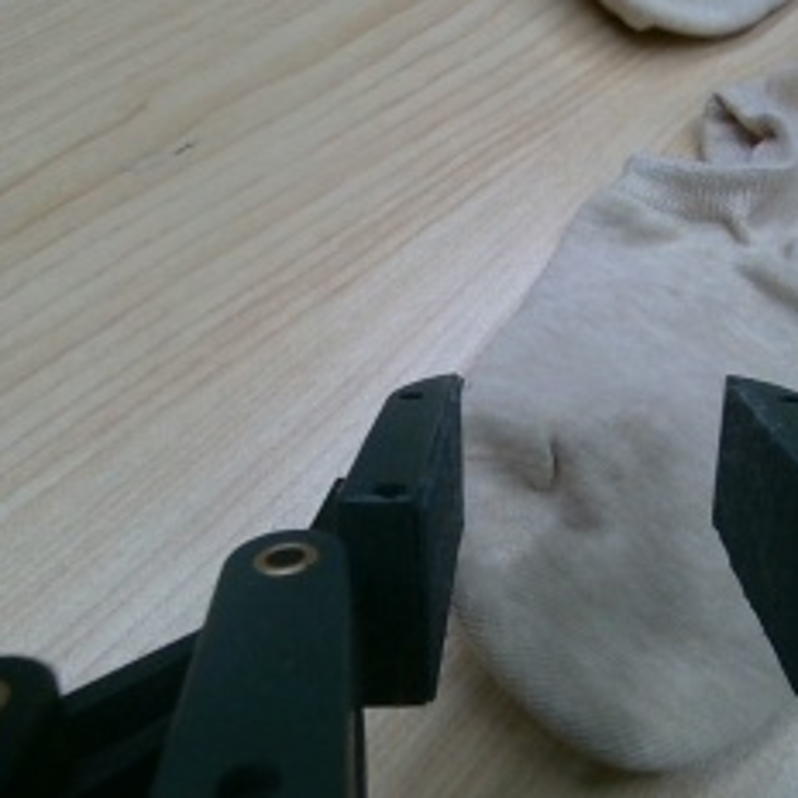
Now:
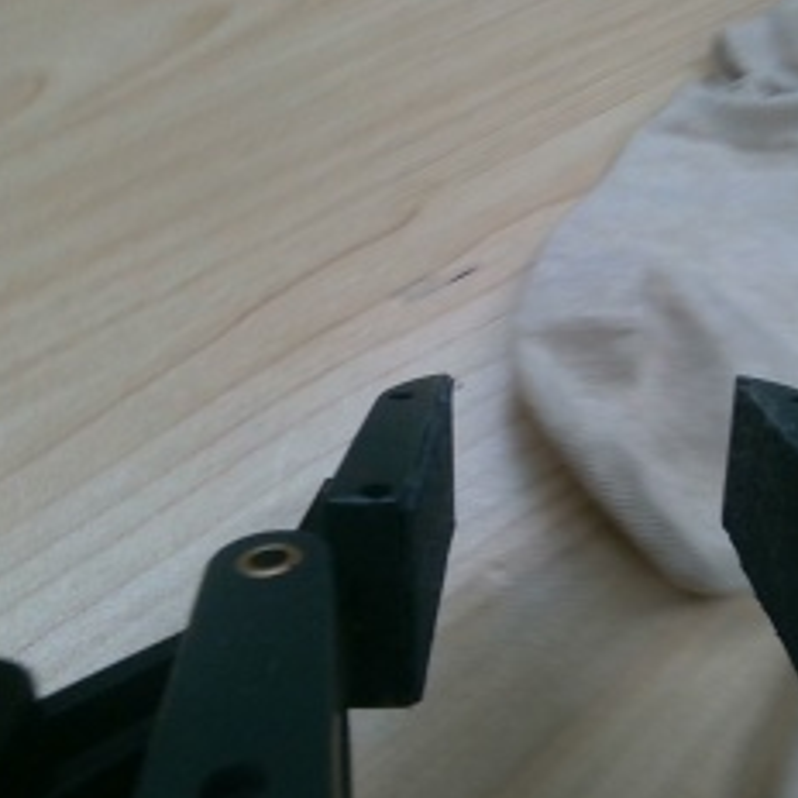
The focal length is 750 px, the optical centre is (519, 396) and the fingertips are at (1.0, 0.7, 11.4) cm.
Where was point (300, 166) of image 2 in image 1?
[36, 82]
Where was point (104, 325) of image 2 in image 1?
out of view
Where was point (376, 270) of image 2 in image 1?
[107, 153]
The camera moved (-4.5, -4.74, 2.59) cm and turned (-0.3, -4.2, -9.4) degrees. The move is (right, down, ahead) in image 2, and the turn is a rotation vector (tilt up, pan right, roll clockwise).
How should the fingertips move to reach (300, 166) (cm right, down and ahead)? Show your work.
Match in image 1: (36, 82)
Lens distortion: small
Without the rotation = (36, 82) rotated by (0.3, 4.2, 9.4) degrees = (164, 23)
Disparity in y = 23 - 166 = -143 px
Pixels from centre = 23 - 396 = -373 px
Depth = (focal length * move down - pixels from centre * move ahead) / disparity = (750 * (-4.74) - (-373) * 2.59) / (-143) = (-3555 - (-966.07)) / (-143) = -2588.93 / (-143) = 18.1 cm
Right of the camera = (x - centre x) * depth / focal length = (300 - 519) * 18.1 / 750 = -5.3 cm
Down from the camera = (y - centre y) * depth / focal length = (166 - 396) * 18.1 / 750 = -5.6 cm
From the fingertips = (right, down, depth) - fingertips = (-5.3, -5.6, 18.1) - (1.0, 0.7, 11.4) = (-6.3, -6.3, 6.7) cm
If I closed now, would that point be between the fingertips? no
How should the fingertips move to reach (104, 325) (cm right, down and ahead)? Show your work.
Match in image 1: out of view, so can't triangulate
Depth by eye ≈ 14.9 cm
Right of the camera = (x - centre x) * depth / focal length = (104 - 519) * 14.9 / 750 = -8.2 cm
Down from the camera = (y - centre y) * depth / focal length = (325 - 396) * 14.9 / 750 = -1.4 cm
From the fingertips = (right, down, depth) - fingertips = (-8.2, -1.4, 14.9) - (1.0, 0.7, 11.4) = (-9.2, -2.1, 3.5) cm
If I closed now, would that point be between the fingertips? no
